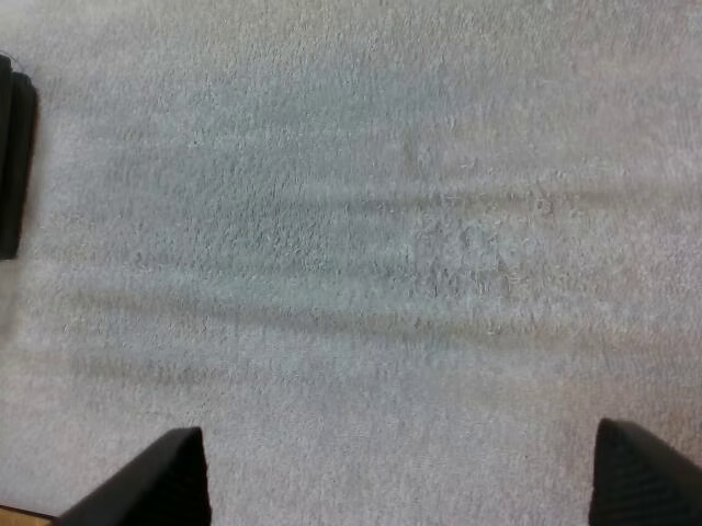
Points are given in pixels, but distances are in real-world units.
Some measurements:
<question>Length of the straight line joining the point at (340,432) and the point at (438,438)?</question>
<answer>About 5.9cm.</answer>
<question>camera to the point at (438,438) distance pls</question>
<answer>Maybe 35.7cm.</answer>
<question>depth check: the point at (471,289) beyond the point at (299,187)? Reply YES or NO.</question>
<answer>NO.</answer>
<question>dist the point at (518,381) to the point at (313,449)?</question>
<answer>Roughly 12.7cm.</answer>
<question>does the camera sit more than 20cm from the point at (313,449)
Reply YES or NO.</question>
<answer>YES.</answer>
